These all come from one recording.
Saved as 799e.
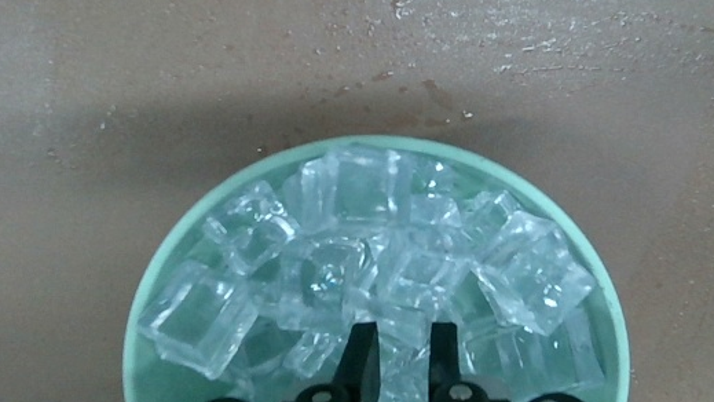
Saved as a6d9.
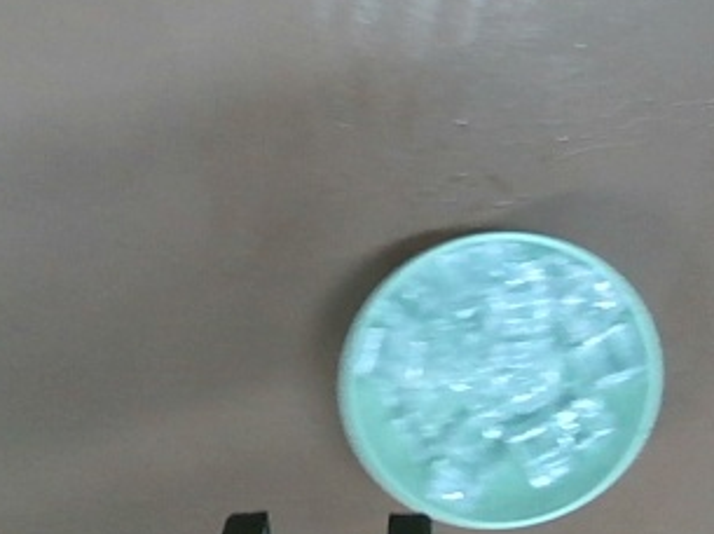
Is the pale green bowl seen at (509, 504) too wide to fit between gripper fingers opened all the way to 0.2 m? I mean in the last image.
No
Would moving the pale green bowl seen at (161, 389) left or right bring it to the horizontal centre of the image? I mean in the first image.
right
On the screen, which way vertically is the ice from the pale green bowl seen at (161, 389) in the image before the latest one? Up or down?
up
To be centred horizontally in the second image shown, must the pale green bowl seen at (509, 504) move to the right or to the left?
left
